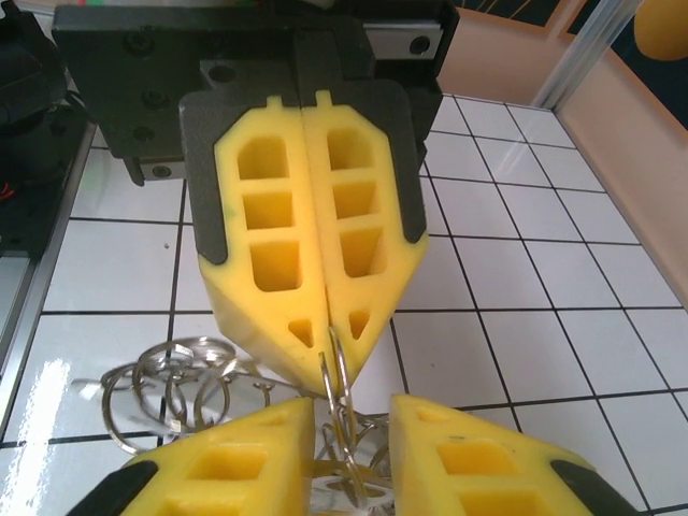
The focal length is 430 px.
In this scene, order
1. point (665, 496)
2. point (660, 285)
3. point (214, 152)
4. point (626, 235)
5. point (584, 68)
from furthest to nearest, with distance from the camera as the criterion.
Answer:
point (584, 68) > point (626, 235) > point (660, 285) > point (665, 496) > point (214, 152)

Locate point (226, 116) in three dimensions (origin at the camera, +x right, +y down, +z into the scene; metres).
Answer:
(-0.025, -0.031, 0.091)

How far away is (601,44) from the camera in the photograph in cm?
69.9

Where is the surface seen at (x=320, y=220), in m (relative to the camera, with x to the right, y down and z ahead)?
(-0.005, -0.009, 0.091)

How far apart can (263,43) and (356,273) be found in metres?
0.060

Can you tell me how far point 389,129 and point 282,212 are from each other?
3.1 cm

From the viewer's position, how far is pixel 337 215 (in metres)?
0.098

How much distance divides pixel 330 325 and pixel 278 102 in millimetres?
50

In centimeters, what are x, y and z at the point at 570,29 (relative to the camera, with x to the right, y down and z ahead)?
(37.8, -38.9, 70.2)

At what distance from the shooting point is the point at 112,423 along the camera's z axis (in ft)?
0.995

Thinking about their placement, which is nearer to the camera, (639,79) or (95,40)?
(95,40)

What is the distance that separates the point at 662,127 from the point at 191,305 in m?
0.682

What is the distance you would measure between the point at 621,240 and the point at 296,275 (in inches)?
24.70

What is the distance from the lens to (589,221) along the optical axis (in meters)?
0.588

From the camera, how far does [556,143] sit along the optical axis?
693mm

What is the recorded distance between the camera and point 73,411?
0.992 feet

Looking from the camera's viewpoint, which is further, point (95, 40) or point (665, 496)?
point (665, 496)

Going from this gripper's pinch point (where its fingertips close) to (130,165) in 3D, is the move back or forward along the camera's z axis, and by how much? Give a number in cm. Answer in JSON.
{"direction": "forward", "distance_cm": 4.0}

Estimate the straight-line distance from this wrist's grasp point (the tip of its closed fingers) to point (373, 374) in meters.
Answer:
0.291

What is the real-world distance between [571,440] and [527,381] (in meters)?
0.062

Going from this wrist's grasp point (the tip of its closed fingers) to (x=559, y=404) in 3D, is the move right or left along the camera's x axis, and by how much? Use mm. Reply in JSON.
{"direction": "right", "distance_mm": 205}

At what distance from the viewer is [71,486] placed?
10.89 inches

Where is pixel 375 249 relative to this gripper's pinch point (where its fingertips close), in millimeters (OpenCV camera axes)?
(5, -37, 5)

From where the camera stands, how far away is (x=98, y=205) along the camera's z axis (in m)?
0.407

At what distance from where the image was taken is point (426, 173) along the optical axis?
1.843 ft

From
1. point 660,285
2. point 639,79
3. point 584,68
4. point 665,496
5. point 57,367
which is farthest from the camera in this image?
point 584,68

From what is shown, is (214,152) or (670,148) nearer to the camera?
(214,152)
